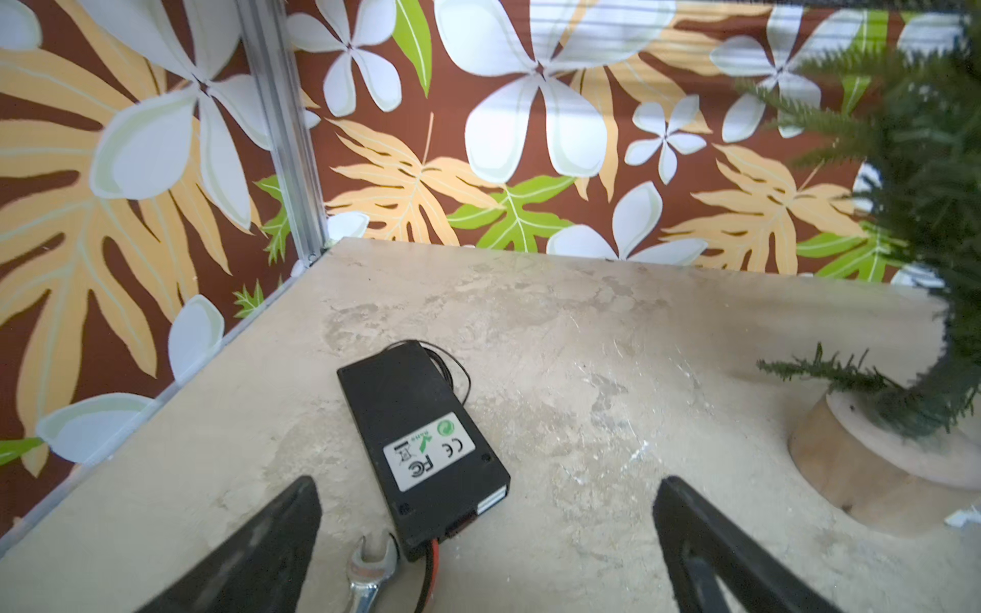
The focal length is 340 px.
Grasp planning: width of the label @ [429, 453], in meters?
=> 0.03 meters.
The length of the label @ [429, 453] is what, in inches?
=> 2 inches.
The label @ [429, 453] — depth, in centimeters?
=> 21 centimeters.
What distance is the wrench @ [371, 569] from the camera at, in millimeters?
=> 178 millimeters.
